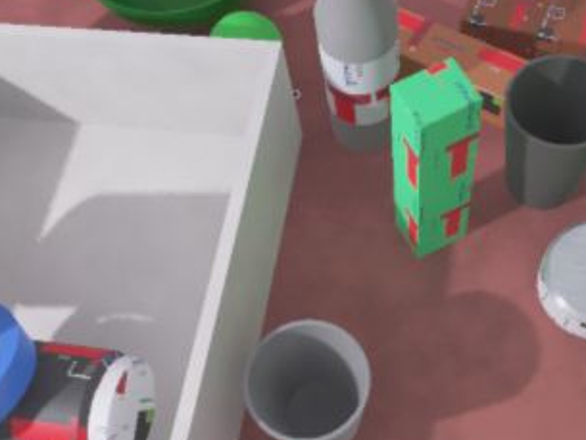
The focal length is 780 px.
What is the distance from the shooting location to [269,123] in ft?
1.85

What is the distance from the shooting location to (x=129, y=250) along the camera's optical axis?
0.65 metres

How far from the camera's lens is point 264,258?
58.6 cm

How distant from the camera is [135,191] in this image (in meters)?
0.67

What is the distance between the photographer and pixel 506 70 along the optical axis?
2.089ft

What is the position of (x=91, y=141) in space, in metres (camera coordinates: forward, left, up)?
(0.705, 0.179, 0.069)

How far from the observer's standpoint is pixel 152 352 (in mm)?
600

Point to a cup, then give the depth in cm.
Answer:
(308, 385), 56.9 cm

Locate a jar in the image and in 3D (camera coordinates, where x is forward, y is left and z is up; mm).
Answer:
(70, 410), at (499, 142, -122)

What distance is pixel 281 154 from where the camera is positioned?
610 millimetres

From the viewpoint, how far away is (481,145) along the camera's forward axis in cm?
65.1
